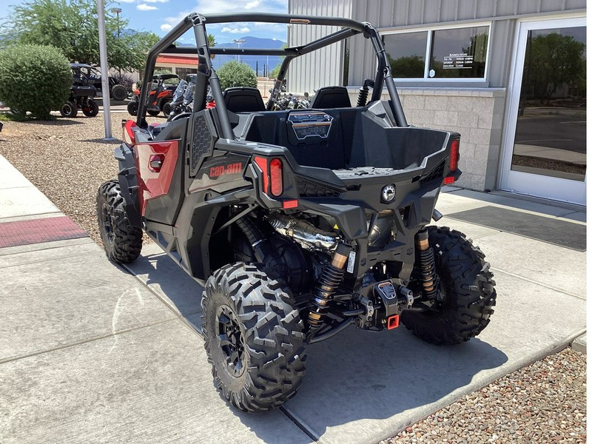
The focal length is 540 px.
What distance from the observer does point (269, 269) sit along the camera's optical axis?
3102 mm

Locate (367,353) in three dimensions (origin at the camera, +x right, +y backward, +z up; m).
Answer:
(0.47, -3.55, -0.86)

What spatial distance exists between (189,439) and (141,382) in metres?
0.63

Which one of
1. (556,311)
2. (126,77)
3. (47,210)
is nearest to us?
(556,311)

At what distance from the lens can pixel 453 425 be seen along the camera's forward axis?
9.29 feet

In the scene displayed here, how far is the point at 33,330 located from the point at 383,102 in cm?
288

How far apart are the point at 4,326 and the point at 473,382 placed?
10.3ft

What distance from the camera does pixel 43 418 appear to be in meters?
2.82

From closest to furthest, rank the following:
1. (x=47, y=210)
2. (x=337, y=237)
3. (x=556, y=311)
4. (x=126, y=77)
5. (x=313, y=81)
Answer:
1. (x=337, y=237)
2. (x=556, y=311)
3. (x=47, y=210)
4. (x=313, y=81)
5. (x=126, y=77)

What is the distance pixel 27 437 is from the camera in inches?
105

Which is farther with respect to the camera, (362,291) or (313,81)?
(313,81)

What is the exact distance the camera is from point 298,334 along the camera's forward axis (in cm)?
267

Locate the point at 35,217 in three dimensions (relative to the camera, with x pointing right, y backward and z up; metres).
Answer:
(-3.20, -6.60, 0.06)

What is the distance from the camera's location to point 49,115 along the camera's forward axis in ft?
57.3

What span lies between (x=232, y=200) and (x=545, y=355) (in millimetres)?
2297

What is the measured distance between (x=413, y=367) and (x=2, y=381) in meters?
2.45

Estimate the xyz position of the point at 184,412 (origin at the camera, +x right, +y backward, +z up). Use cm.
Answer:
(-59, -288, -101)

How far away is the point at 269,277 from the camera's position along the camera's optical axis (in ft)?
9.38

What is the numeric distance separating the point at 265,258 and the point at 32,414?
4.90 ft

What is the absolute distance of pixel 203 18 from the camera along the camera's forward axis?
312 centimetres

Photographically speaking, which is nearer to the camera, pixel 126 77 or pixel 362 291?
pixel 362 291

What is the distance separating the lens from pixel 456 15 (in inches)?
340

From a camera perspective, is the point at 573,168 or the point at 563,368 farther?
the point at 573,168
